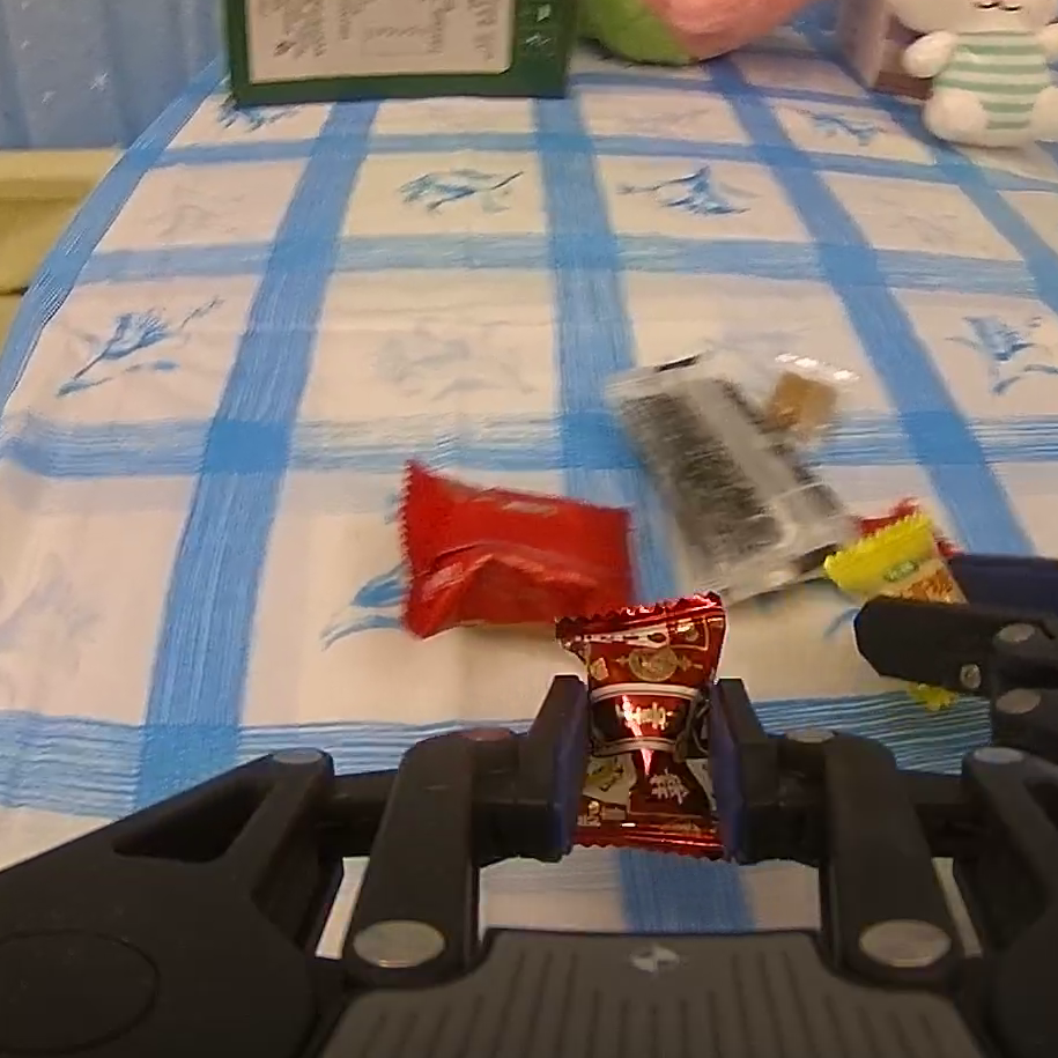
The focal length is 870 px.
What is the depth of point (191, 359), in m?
0.280
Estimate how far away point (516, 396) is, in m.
0.288
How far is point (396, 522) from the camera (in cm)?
24.4
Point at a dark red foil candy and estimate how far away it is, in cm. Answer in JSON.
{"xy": [649, 725], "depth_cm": 14.5}
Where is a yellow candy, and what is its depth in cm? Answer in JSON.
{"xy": [889, 566], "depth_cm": 20.6}
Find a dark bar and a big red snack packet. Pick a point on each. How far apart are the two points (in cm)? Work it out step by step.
Dark bar: pixel (729, 468), depth: about 24.7 cm
Big red snack packet: pixel (507, 560), depth: about 20.4 cm
Offset in the image plane: about 6.1 cm
Depth offset = 24.7 - 20.4 = 4.3 cm
Total distance = sqrt(offset in the image plane^2 + depth offset^2) = sqrt(6.1^2 + 4.3^2) = 7.5 cm
